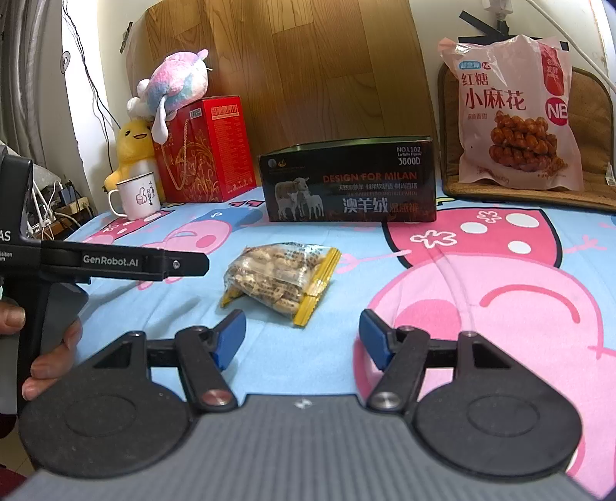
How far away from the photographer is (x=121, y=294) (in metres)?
0.26

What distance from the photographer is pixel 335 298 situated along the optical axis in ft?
0.66

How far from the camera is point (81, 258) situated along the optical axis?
0.449 feet

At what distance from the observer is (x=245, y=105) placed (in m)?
0.56

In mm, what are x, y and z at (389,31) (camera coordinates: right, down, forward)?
(147, -368, 363)

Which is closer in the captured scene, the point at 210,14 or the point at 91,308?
the point at 91,308

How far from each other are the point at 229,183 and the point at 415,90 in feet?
1.25

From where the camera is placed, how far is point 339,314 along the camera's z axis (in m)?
0.18

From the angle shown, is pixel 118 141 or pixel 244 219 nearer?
pixel 244 219

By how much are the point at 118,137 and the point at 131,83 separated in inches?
9.52

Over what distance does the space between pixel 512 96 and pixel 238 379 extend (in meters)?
0.47

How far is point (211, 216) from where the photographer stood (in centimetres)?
43.6

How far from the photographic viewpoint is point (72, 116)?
59.9 cm

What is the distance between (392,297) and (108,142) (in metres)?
0.96

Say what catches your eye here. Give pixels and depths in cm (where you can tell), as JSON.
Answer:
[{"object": "blue sheet", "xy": [335, 347], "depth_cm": 16.0}, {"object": "black box", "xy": [347, 184], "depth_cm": 30.5}, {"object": "clear snack bag", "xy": [280, 275]}]

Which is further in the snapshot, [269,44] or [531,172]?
[269,44]

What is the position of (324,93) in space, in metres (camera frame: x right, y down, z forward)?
(0.041, -0.289, 0.476)

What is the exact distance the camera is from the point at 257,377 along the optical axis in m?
0.15
